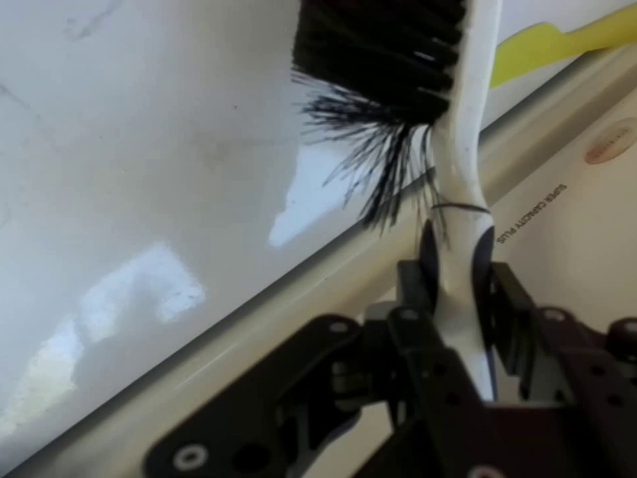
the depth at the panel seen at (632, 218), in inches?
Its depth is about 8.9 inches.
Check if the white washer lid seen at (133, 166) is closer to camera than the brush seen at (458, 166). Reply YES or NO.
NO
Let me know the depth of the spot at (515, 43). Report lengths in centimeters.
Somewhere near 26.2 centimeters.
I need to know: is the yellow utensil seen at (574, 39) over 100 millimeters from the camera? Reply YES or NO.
YES
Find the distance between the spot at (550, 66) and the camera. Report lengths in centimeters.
I'd say 28.1 centimeters.
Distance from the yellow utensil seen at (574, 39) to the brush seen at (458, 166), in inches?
~7.4 inches
